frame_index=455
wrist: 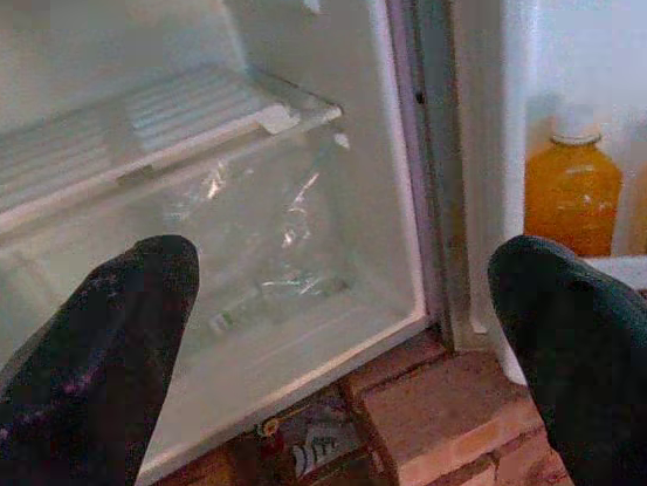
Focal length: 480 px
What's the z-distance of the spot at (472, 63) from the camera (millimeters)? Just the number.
268
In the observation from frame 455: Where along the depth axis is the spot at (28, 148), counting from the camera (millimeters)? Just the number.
489
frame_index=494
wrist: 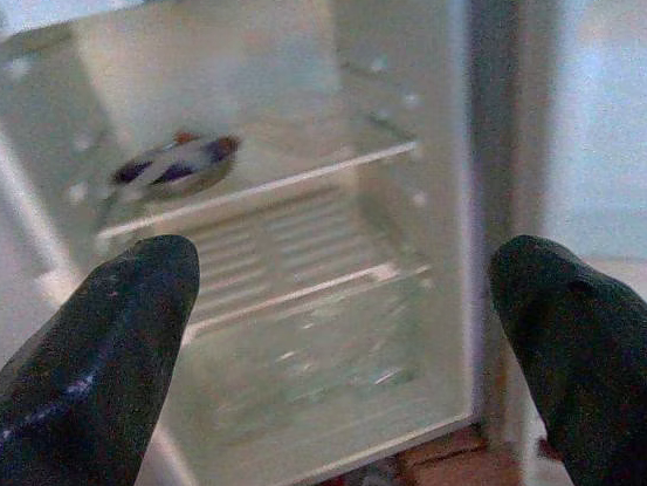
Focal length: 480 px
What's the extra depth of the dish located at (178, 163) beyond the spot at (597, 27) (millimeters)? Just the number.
232
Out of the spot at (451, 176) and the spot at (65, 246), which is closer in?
spot at (65, 246)
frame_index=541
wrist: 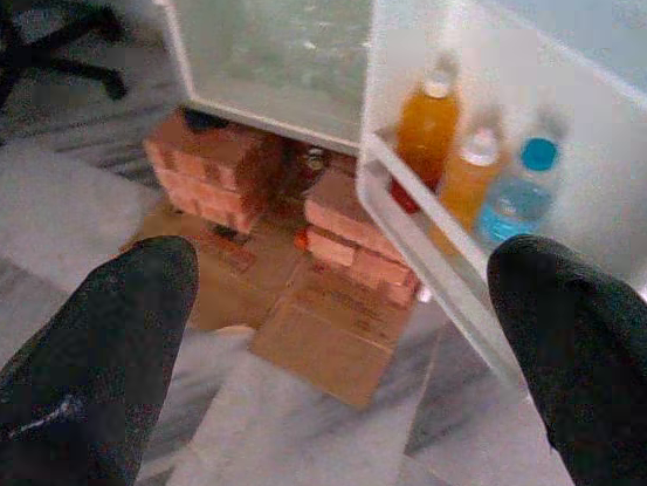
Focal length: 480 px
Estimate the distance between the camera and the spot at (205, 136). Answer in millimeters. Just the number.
905
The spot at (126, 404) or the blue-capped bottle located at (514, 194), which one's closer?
spot at (126, 404)
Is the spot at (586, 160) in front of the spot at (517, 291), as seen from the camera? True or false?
False
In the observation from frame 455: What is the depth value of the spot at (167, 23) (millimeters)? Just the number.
576
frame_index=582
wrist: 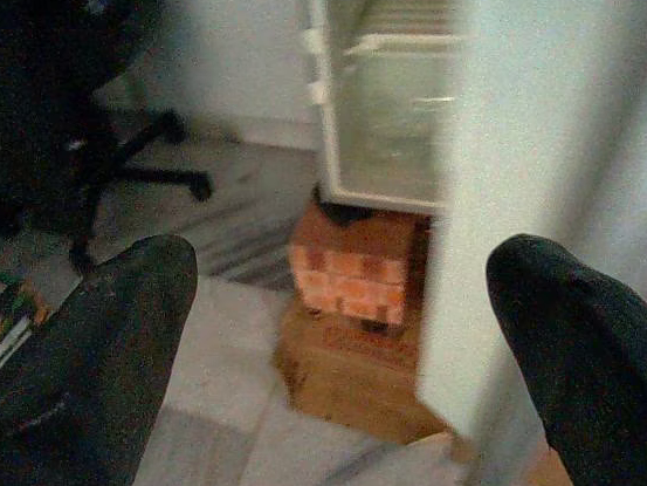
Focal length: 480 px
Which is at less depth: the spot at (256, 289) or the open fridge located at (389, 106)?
open fridge located at (389, 106)
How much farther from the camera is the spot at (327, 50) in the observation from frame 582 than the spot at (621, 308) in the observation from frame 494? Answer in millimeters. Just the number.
582
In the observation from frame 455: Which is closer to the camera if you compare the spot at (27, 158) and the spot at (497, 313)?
spot at (497, 313)
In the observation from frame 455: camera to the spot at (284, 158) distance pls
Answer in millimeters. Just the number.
461
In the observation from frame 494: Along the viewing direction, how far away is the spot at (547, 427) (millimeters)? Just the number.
85
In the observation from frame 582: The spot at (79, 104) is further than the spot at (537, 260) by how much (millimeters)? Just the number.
742
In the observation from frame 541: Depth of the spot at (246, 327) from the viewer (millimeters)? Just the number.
889
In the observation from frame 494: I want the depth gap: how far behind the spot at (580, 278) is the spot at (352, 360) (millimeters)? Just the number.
640
